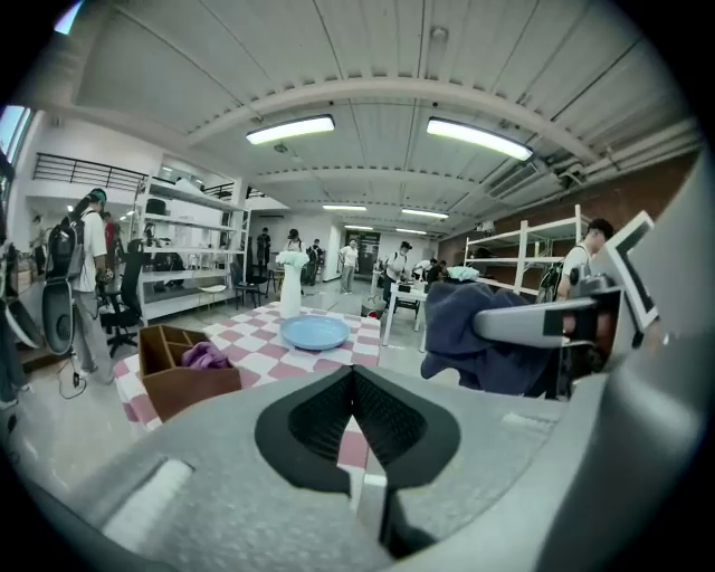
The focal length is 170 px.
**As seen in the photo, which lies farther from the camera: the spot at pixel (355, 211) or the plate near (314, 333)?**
The spot at pixel (355, 211)

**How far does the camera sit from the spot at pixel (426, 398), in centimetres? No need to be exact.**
7 cm

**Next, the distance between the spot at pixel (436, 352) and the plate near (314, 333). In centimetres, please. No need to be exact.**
52 cm

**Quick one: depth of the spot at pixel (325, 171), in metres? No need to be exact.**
3.10 m

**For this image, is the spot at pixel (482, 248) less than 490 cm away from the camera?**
Yes

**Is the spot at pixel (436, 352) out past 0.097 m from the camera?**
Yes

